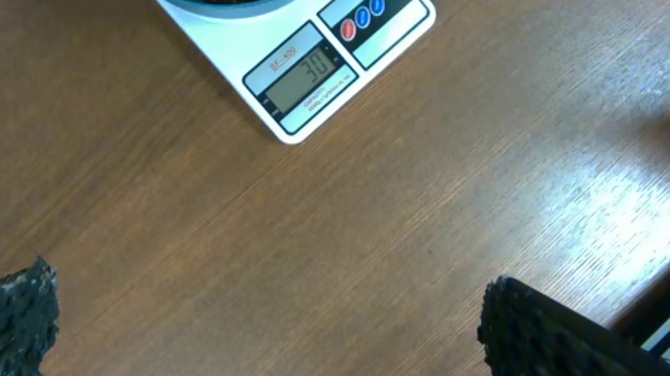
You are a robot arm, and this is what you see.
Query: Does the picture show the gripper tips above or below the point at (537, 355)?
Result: above
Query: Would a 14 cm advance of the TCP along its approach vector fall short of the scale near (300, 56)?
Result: yes
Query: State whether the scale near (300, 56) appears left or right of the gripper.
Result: right
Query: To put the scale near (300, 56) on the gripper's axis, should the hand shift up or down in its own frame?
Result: down
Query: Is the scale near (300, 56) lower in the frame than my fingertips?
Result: no
